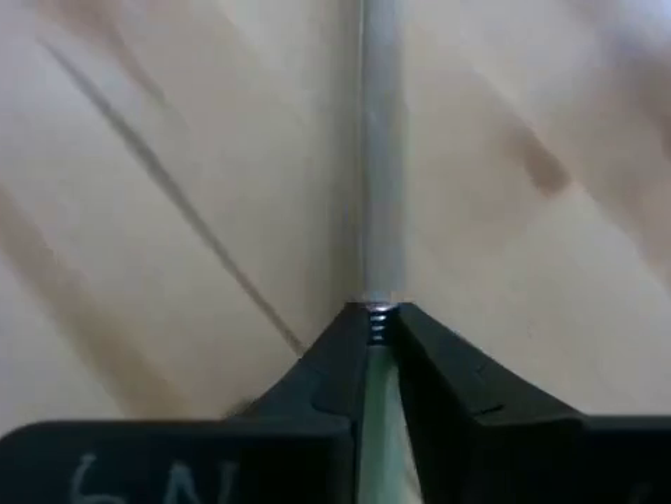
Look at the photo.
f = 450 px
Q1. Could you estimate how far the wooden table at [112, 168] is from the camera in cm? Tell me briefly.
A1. Approximately 12.6 centimeters.

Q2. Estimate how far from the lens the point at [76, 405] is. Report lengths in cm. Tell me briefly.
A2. I'd say 12.1 centimeters.

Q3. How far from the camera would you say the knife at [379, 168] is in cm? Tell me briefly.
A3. Somewhere near 12.5 centimeters.

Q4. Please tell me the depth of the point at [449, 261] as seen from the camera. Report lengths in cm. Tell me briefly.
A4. 12.3 centimeters from the camera.

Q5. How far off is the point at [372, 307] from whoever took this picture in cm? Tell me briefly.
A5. Roughly 10.6 centimeters.

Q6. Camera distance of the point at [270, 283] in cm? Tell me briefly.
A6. Close to 12.3 centimeters.

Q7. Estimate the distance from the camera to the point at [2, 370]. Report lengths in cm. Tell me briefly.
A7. The point at [2, 370] sits about 12.2 centimeters away.

